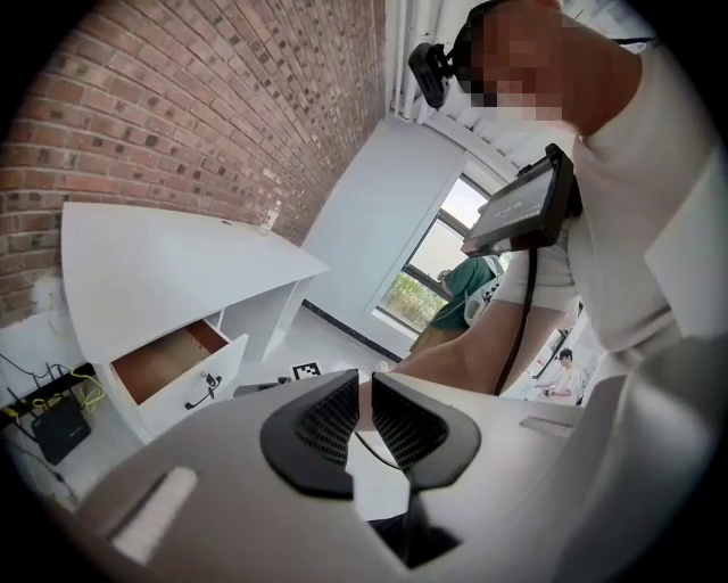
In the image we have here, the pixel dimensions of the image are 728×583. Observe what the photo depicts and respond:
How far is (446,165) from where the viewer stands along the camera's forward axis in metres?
1.74

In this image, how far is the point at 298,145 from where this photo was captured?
938 mm

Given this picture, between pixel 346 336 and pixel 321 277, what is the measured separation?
0.81 meters

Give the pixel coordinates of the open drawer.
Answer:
[171, 361]

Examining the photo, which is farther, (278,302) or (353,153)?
(353,153)

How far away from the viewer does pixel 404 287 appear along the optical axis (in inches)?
93.34

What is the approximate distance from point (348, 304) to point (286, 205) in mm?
1324

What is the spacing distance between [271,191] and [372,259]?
128.7 cm

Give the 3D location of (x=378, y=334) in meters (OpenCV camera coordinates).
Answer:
(0.176, 0.596, 2.216)

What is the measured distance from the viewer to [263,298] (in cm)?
94.0

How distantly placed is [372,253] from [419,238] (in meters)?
0.58

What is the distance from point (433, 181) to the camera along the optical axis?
1.79 metres

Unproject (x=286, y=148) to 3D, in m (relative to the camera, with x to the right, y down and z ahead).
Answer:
(-0.507, -0.905, 0.868)

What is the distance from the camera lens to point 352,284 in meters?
2.09

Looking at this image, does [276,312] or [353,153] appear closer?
[276,312]

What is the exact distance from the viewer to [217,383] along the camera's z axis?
1.082 feet

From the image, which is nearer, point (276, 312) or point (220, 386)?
point (220, 386)

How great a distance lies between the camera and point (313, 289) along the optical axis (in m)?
2.13
